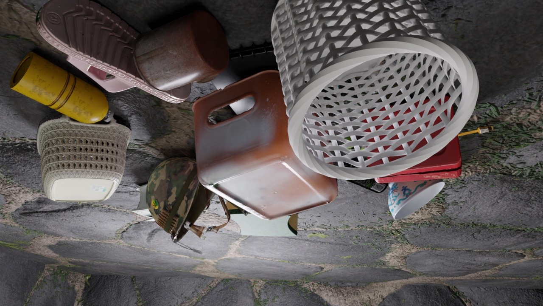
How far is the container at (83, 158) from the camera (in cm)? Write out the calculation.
Edge pixels: (37, 144), (128, 144)
True span across the view ≈ 20.1 cm
Apparent span = 128 − 37 = 91 px
Focal length ≈ 390 px
Depth = focal length × true span / apparent span = 390 × 20.1 / 91 = 86.1 cm
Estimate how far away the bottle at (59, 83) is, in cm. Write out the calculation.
Edge pixels: (17, 67), (108, 113)
True span across the view ≈ 18.1 cm
Apparent span = √((108 − 17)² + (113 − 67)²) = 102 px
Depth = focal length × true span / apparent span = 390 × 18.1 / 102 = 69.2 cm
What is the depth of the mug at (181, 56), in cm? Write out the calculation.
Edge pixels: (138, 70), (224, 33)
True span across the view ≈ 13.7 cm
Apparent span = √((224 − 138)² + (70 − 33)²) = 94 px
Depth = focal length × true span / apparent span = 390 × 13.7 / 94 = 56.8 cm
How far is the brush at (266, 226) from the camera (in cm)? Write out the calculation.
Edge pixels: (231, 217), (297, 229)
True span across the view ≈ 21.2 cm
Apparent span = √((297 − 231)² + (229 − 217)²) = 67 px
Depth = focal length × true span / apparent span = 390 × 21.2 / 67 = 123.4 cm
